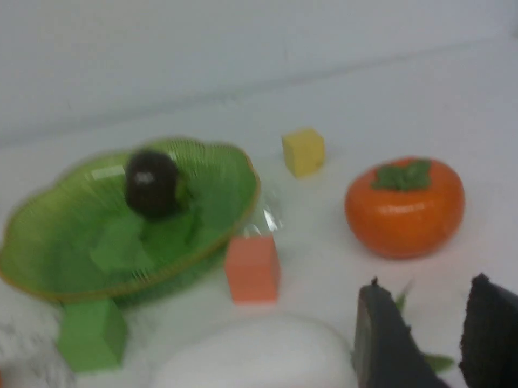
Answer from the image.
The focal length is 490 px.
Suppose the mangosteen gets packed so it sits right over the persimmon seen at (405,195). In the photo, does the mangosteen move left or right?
right

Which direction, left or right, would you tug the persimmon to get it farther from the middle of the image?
right

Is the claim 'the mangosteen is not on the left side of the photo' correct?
no

